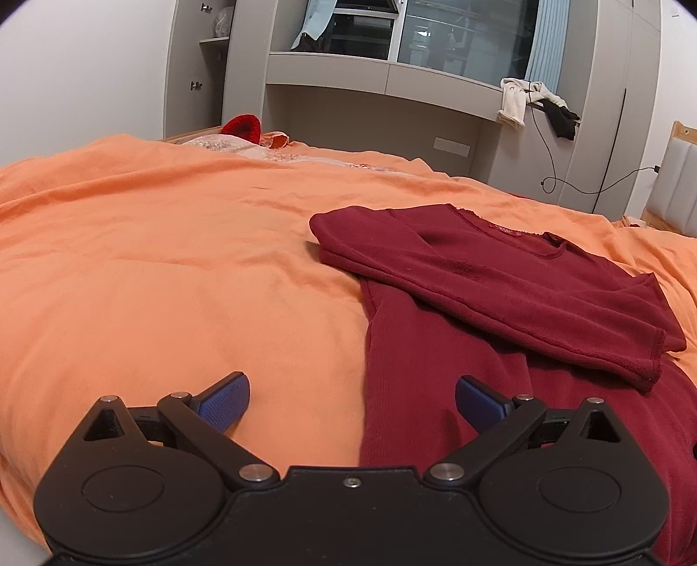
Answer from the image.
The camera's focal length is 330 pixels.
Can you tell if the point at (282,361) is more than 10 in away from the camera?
no

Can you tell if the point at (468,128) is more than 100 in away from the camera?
no

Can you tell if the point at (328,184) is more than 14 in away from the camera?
yes

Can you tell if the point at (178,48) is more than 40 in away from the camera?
yes

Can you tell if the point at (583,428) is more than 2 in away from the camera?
yes

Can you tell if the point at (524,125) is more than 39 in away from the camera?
yes

